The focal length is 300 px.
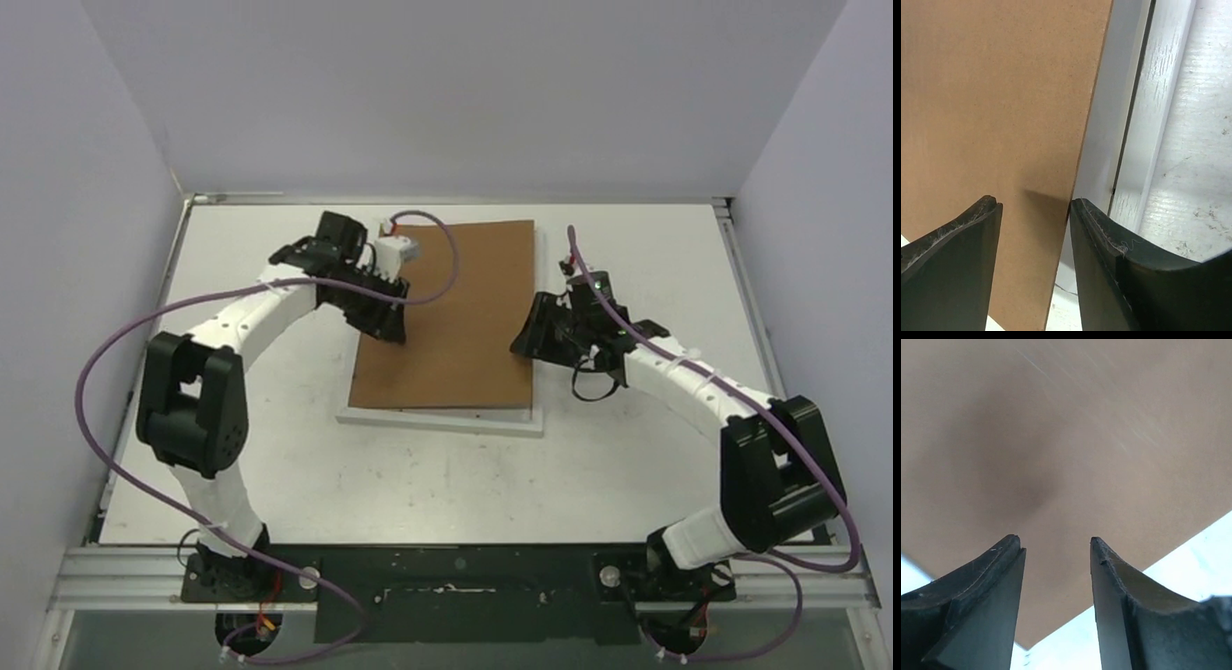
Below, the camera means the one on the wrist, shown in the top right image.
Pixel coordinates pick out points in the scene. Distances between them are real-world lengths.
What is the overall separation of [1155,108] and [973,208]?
13.8cm

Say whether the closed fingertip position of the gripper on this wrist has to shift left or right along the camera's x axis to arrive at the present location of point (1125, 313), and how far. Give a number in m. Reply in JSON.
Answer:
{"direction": "right", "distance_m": 0.029}

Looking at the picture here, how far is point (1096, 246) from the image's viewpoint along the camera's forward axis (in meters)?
0.090

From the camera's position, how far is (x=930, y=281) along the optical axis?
0.058 meters

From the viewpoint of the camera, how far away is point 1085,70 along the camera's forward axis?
0.444 feet

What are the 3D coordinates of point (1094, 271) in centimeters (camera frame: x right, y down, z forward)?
(0.8, 3.2, 9.2)

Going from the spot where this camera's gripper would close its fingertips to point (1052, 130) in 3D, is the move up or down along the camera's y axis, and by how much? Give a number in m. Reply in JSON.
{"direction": "up", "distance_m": 0.035}

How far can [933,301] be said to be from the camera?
6.0cm

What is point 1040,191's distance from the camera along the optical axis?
0.159 meters

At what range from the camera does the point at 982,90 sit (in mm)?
178

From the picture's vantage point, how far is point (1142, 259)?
2.91 inches

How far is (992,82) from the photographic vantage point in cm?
17.1

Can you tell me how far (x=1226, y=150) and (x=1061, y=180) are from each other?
0.359 ft

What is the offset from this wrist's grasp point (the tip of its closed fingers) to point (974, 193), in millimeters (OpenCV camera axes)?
(-44, 0, 45)

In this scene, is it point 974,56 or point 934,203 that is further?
point 934,203

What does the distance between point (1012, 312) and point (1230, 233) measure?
0.147 m

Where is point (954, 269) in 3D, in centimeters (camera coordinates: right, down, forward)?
(-2.8, 2.6, 7.2)

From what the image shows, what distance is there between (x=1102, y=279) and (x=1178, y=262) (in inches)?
0.80

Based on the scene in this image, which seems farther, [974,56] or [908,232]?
[908,232]

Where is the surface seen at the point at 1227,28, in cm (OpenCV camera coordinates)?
(9.2, -7.9, 17.9)

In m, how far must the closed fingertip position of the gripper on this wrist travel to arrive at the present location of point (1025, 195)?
0.018

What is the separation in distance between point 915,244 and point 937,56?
0.164m

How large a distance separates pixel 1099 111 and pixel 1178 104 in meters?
0.049

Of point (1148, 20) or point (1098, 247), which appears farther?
point (1148, 20)

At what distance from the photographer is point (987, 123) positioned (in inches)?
7.04

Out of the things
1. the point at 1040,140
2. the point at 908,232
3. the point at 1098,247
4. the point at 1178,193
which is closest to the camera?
the point at 1098,247

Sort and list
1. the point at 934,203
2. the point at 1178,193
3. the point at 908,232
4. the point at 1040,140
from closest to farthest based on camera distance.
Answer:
1. the point at 1040,140
2. the point at 1178,193
3. the point at 934,203
4. the point at 908,232
